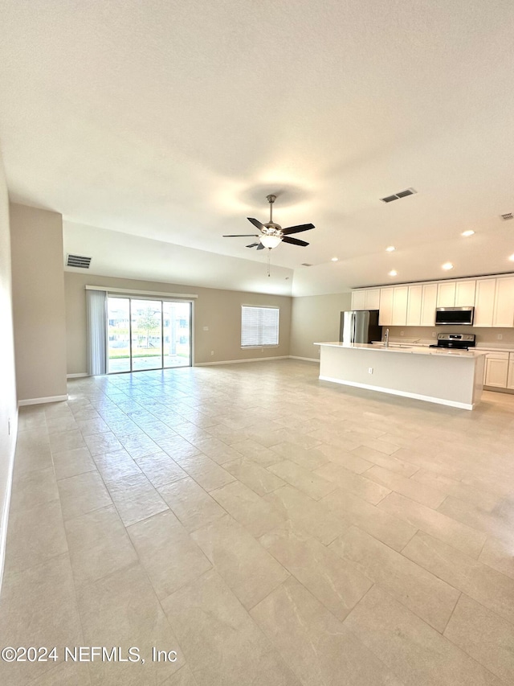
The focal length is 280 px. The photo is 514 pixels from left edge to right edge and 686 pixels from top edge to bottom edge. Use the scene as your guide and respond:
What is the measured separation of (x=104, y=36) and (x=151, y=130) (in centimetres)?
76

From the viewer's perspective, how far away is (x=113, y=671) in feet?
3.63

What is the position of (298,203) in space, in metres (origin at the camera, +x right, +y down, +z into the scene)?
(0.54, -1.82, 3.65)

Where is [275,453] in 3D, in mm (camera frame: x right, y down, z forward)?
(201, 1180, 2982)

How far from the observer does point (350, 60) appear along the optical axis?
1.67 m

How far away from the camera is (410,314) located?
748 centimetres

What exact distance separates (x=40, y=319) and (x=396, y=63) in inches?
201

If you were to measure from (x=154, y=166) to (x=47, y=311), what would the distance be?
2991 mm

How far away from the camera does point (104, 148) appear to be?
260 cm

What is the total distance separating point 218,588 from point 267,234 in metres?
3.31

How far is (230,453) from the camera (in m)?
2.97

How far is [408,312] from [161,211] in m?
6.53

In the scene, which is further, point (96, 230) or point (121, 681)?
point (96, 230)

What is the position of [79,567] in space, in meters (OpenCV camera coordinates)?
(-1.00, 1.27, 1.58)

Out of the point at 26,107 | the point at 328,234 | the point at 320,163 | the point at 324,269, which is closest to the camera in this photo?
the point at 26,107

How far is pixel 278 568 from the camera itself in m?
1.59

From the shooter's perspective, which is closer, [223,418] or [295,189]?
[295,189]

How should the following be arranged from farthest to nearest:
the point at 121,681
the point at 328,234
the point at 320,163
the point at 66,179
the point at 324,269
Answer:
the point at 324,269
the point at 328,234
the point at 66,179
the point at 320,163
the point at 121,681

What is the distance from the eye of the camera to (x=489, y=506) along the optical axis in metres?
2.20

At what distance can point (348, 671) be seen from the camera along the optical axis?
3.67 feet

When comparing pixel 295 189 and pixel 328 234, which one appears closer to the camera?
pixel 295 189

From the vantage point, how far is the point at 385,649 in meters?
1.20

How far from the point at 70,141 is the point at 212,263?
186 inches
